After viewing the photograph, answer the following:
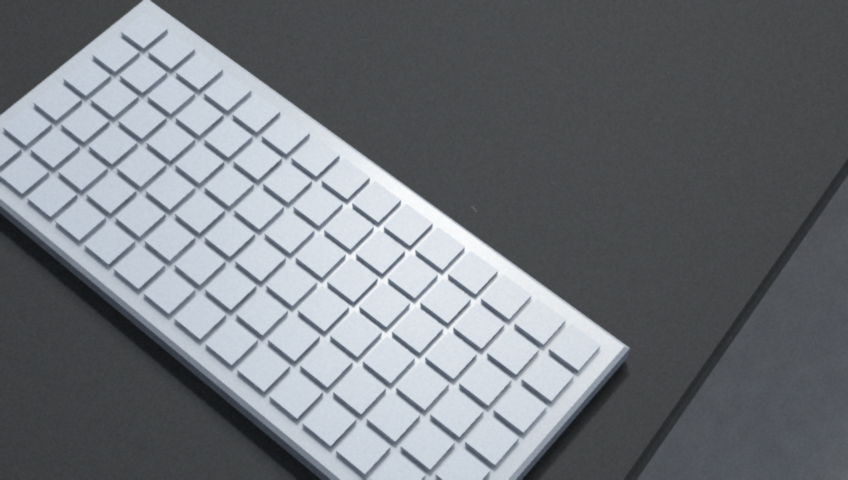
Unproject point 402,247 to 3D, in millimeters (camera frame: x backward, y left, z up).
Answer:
(-656, 10, -3)

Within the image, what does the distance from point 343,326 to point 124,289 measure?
0.326 ft

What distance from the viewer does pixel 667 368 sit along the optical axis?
0.64 m

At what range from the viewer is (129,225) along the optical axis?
0.66 m

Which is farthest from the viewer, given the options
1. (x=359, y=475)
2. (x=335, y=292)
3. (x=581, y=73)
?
(x=581, y=73)

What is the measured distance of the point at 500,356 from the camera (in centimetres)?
62.6

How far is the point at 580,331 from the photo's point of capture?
633 millimetres

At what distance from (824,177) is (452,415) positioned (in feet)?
0.74

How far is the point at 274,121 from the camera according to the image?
69.1 cm

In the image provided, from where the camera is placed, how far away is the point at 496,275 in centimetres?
65.0

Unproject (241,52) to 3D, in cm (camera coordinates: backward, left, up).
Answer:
(-73.0, 9.2, 9.4)

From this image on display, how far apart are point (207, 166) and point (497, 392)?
0.571 feet

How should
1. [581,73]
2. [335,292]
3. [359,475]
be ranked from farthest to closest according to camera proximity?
[581,73]
[335,292]
[359,475]

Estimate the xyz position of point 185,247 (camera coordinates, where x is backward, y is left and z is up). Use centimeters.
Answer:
(-65.2, 10.7, -0.3)

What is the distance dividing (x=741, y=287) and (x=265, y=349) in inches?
8.60

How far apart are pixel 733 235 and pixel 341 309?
189 millimetres

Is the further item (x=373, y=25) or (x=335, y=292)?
(x=373, y=25)

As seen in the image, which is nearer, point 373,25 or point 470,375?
point 470,375

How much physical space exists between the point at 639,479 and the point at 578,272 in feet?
2.39

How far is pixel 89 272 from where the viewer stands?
0.65 m

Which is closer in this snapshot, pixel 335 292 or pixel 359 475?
pixel 359 475

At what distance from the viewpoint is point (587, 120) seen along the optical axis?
28.01 inches

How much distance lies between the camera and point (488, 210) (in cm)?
68.4
